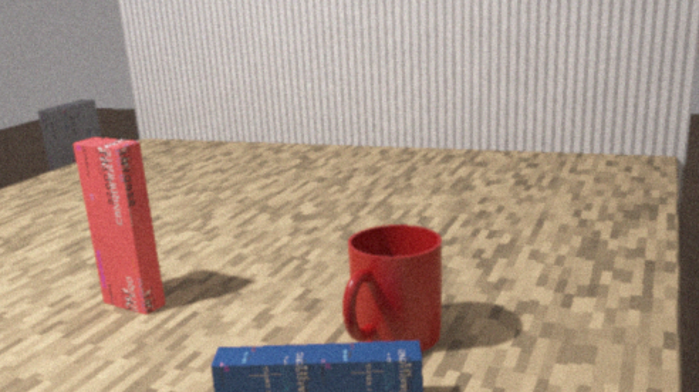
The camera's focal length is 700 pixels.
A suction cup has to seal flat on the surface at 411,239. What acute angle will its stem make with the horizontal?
0°
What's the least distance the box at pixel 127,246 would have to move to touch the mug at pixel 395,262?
185 mm
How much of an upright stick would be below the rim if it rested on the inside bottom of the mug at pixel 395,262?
74 mm
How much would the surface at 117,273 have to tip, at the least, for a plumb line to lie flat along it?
0°
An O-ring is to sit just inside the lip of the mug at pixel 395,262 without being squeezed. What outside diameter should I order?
66 mm
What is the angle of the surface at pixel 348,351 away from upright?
90°
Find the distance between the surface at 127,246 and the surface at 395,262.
247 mm
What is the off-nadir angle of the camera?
73°
